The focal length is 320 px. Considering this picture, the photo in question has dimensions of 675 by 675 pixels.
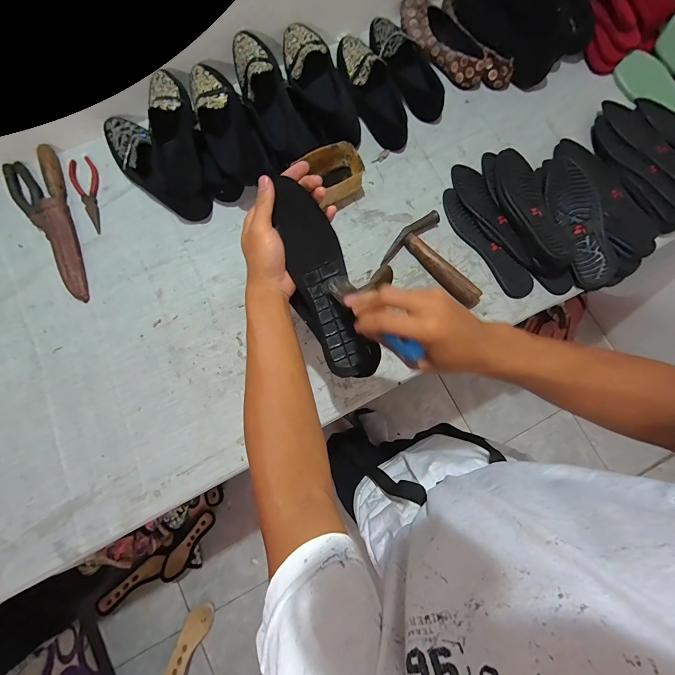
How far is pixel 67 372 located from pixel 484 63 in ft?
3.19

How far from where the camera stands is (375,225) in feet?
2.00

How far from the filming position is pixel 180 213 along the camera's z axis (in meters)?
0.59

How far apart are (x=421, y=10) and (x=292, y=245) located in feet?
2.25

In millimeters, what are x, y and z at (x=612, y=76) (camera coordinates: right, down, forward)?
(574, -543, 670)

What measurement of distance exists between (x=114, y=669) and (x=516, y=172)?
6.369 feet

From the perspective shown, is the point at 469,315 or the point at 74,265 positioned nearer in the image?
the point at 469,315

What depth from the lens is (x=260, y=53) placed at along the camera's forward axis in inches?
21.80

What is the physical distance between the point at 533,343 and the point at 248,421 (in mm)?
279

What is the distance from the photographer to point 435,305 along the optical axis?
276 millimetres

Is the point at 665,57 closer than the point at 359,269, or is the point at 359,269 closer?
the point at 359,269

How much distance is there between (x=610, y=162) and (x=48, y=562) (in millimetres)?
1184

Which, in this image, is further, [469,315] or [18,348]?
[18,348]

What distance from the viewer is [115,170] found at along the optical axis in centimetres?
61.2

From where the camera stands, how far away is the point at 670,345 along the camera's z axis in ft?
3.84

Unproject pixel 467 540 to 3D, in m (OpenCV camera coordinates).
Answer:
(0.109, 0.170, 0.269)

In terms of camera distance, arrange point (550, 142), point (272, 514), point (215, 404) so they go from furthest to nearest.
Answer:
1. point (550, 142)
2. point (215, 404)
3. point (272, 514)

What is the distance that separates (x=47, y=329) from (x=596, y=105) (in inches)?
44.33

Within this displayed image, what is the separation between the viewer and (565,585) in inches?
7.61

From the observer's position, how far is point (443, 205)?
24.24 inches

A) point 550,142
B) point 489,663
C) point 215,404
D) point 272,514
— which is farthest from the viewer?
point 550,142

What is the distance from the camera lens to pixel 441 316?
0.27 m

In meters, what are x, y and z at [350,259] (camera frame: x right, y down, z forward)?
(0.024, -0.144, 0.593)
